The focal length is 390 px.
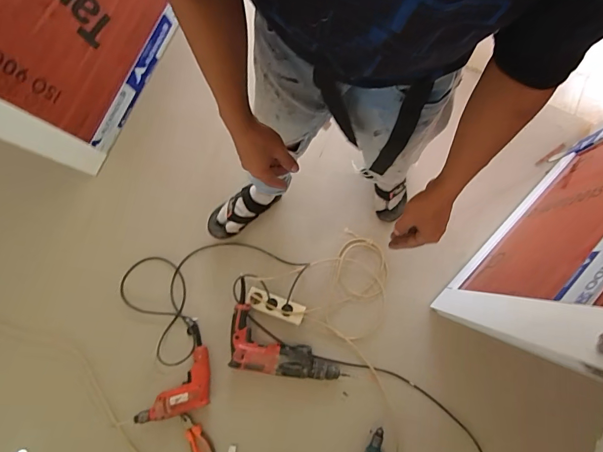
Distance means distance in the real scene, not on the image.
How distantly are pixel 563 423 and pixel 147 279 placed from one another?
1345 millimetres

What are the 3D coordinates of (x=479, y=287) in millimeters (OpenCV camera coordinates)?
(494, 169, 1019)

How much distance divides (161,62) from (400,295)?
117.2 centimetres

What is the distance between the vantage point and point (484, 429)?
116.7 centimetres

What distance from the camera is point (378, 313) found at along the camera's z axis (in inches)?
49.40

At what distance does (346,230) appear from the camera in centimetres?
129.9

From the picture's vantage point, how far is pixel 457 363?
1.185 m

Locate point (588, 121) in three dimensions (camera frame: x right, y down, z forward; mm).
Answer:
(1046, -381, 1241)

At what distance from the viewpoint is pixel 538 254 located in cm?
81.1

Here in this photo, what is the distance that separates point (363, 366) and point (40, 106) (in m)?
1.172

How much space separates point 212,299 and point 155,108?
70.1 centimetres

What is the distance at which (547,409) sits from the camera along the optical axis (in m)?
1.063

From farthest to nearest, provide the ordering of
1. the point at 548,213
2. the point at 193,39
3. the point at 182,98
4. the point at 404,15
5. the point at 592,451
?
the point at 182,98 > the point at 592,451 > the point at 548,213 > the point at 193,39 > the point at 404,15

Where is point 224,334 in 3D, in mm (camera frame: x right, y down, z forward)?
(-239, 349, 1347)

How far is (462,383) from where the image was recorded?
3.861ft

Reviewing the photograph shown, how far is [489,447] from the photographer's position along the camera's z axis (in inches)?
45.81

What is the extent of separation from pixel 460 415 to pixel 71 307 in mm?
1239

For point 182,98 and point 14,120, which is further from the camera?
point 182,98

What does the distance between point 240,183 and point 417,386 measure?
91.4 centimetres

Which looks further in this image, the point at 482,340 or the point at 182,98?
the point at 182,98

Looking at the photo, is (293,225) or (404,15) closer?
(404,15)

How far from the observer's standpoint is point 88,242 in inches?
54.21

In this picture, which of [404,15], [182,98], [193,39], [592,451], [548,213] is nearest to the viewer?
[404,15]
